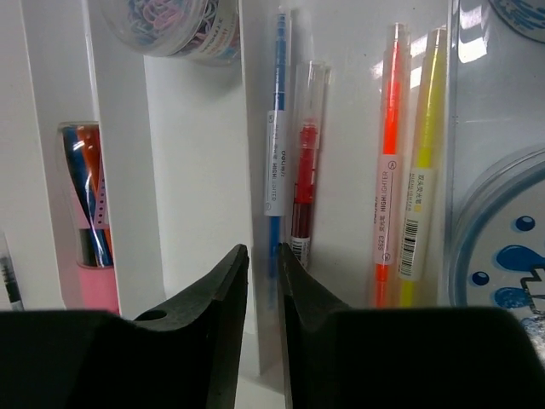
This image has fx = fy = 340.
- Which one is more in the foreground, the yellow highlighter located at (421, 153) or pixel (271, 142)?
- The yellow highlighter located at (421, 153).
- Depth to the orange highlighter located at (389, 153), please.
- 14.2 cm.
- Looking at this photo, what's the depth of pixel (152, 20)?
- 14.9 cm.
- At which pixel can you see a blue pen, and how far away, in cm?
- (277, 153), 15.9 cm
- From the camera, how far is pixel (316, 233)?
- 17.0 cm.
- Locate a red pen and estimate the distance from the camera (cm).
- (304, 163), 16.2 cm
